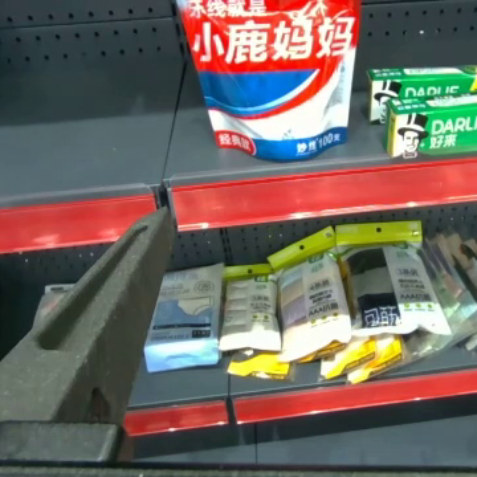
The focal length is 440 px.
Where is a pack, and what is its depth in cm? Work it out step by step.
Position in the image: (272, 47)
Edges: (199, 80), (351, 80)
Size in pixels = 351 - 199 = 152 px
Real size: about 13.0 cm
Depth = focal length * real size / size in pixels = 440 * 13.0 / 152 = 37.6 cm
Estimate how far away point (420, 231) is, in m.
0.803
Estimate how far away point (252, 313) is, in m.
0.740
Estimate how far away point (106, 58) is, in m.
0.590
